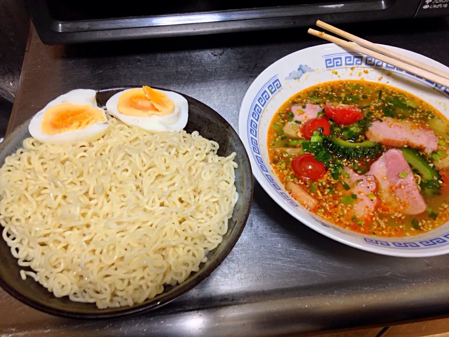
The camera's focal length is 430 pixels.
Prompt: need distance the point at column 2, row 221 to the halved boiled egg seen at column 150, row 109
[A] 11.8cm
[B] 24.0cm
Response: [A] 11.8cm

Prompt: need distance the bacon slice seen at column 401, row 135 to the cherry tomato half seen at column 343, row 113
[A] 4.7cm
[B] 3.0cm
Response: [A] 4.7cm

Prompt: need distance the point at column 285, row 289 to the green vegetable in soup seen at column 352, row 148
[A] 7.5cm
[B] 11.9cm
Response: [B] 11.9cm

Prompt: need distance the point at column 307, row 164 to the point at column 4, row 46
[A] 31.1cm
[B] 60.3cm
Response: [A] 31.1cm

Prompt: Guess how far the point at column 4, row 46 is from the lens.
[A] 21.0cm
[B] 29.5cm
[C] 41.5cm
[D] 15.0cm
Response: [C] 41.5cm

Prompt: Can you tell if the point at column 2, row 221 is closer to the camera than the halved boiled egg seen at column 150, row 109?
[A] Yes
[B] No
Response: [A] Yes

